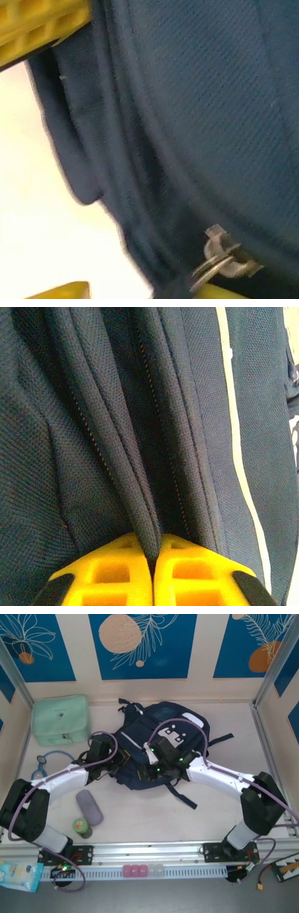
### What's the camera depth reading for the spot at pixel (254, 151) in cm? Leave out the unit.
9.1

### With the spot at pixel (260, 138) as zero, what's the depth of the spot at pixel (99, 27) in cm? Leave out the unit.
2.3

### Compute the depth of the spot at pixel (205, 59) in camera coordinates. (Unit: cm) Leave out the unit.
9.4

### Is the spot at pixel (199, 66) at a shallower depth than the spot at pixel (63, 218)?
yes

